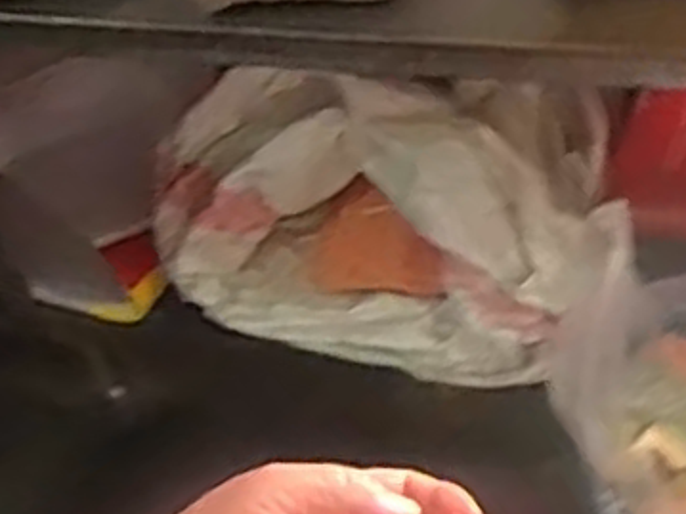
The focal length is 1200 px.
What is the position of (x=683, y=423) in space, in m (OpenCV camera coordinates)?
(0.334, 0.164, 1.148)

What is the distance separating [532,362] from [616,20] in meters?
0.470

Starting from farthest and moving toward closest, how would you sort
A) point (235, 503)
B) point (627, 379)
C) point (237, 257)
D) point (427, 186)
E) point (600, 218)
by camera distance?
1. point (237, 257)
2. point (427, 186)
3. point (627, 379)
4. point (600, 218)
5. point (235, 503)

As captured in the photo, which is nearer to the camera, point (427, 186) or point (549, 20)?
point (549, 20)

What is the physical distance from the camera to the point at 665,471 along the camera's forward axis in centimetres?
115.2

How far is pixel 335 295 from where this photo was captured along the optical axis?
143.6 cm

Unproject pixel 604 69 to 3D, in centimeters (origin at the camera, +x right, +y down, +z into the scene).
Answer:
(21.5, -15.5, 97.5)

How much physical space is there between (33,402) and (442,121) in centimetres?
58.6

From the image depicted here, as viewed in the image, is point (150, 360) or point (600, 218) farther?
point (150, 360)

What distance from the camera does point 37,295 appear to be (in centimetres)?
150.3

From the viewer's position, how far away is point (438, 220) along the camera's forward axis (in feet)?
4.428

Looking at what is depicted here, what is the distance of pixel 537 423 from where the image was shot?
1470 mm

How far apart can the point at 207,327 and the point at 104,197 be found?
0.656ft

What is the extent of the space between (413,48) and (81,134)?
673mm

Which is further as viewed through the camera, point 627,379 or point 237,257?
point 237,257

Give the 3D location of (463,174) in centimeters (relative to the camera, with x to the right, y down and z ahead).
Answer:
(12.9, -8.8, 128.9)

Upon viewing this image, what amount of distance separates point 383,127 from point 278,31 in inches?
14.63

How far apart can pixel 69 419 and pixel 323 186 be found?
40.3cm

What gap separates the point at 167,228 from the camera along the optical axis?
4.828 ft

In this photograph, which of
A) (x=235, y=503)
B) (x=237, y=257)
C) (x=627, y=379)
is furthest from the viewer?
(x=237, y=257)

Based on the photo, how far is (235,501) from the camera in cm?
46.2

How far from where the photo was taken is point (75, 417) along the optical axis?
1.461 metres

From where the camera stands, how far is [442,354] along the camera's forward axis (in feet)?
4.567
